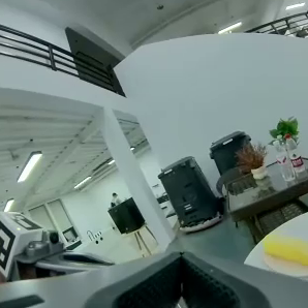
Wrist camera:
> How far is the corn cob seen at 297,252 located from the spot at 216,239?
168.1 centimetres.
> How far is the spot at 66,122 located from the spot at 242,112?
302.9 centimetres.
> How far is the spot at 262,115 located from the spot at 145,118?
215.5 centimetres.
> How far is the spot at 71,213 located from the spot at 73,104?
641.7 centimetres.
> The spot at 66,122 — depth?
272.8 centimetres.
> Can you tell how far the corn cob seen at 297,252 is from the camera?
20.3 centimetres.
